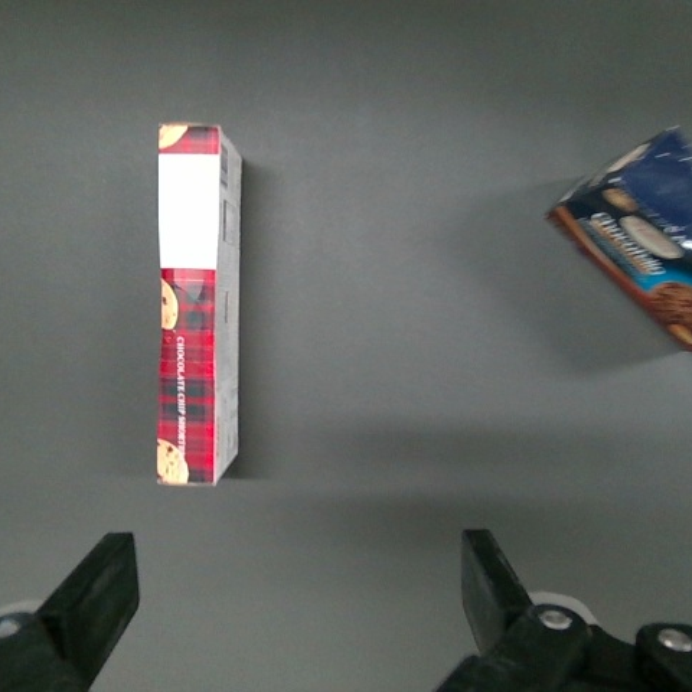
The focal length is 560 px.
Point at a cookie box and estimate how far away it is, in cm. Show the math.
Pixel: (198, 162)
Endpoints: (199, 124), (199, 483)
Span in pixels = 483 - 124 = 359 px
Real span ≈ 24.0 cm
Distance = focal length * real span / span in pixels = 560 * 24.0 / 359 = 37.4 cm
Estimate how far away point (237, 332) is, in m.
0.453
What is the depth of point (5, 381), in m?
0.474
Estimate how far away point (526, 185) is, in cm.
45.1
